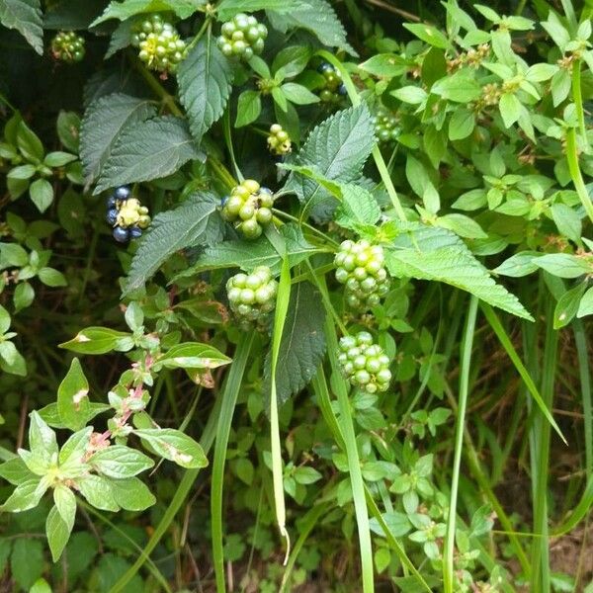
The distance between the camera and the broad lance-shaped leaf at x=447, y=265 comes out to 36 centimetres.
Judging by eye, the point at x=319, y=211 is 40 centimetres from the camera.
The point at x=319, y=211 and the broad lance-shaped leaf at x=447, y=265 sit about 7 centimetres from each other.
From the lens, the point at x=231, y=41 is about 40 centimetres away.
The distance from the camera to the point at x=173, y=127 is 41 centimetres.
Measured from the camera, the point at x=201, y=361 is 39 centimetres away.
